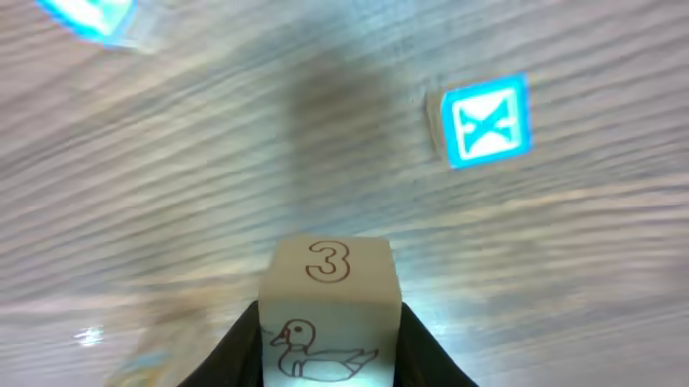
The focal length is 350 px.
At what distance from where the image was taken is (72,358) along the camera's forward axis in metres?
0.212

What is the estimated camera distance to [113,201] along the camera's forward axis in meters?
0.178

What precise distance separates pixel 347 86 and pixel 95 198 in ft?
0.459

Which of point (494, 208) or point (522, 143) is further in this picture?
point (494, 208)

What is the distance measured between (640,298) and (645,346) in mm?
34

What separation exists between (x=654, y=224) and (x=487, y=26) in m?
0.130

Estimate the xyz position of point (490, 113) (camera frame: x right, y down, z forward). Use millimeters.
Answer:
(55, -29, 128)

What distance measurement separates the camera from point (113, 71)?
0.515 feet

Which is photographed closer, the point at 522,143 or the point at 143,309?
the point at 522,143

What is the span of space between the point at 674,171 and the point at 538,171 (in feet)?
0.207

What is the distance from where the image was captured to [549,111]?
0.156 m

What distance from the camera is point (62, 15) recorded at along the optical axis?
12.3cm

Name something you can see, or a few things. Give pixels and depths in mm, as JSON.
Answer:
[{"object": "pale cube", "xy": [327, 301], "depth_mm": 75}]

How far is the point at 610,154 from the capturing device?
162mm

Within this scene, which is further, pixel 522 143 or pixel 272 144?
pixel 272 144

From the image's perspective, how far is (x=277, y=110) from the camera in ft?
0.526

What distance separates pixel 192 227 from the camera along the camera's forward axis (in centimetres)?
18.1

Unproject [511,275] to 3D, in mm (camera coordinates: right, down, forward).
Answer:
(90, 44, 184)
